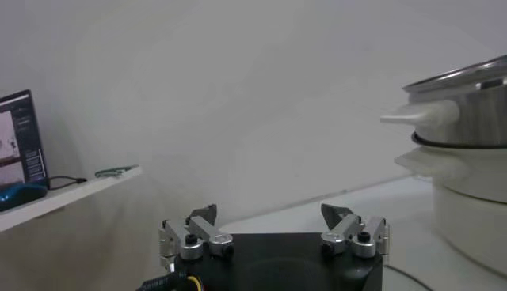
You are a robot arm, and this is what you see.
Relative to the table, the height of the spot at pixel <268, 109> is 25 centimeters.
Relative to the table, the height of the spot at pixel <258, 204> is 2 centimeters.
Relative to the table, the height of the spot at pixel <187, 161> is 18 centimeters.
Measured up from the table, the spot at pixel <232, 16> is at 48 centimeters.
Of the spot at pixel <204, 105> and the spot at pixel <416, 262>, the spot at pixel <204, 105> is higher.
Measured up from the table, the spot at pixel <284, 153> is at 13 centimeters.
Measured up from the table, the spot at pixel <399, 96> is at 20 centimeters.
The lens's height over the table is 23 centimeters.
